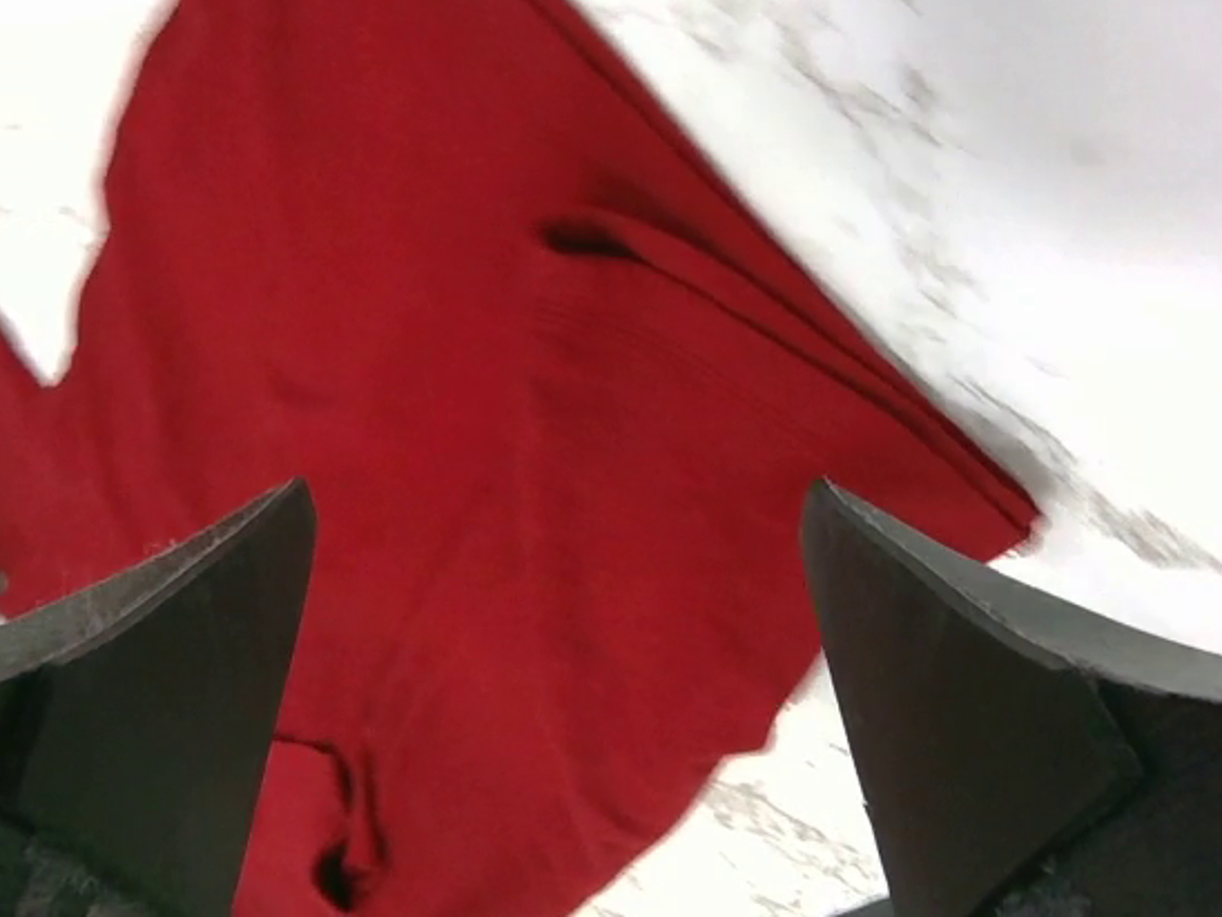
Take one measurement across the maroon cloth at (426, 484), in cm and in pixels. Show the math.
Actual size ≈ 34.9 cm
Opposite edges: (114, 146), (702, 782)
Apparent size = √((702 - 114)² + (782 - 146)²) = 866 px
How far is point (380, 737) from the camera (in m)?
0.393
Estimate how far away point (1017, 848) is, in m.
0.079
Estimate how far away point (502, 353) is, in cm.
29.2
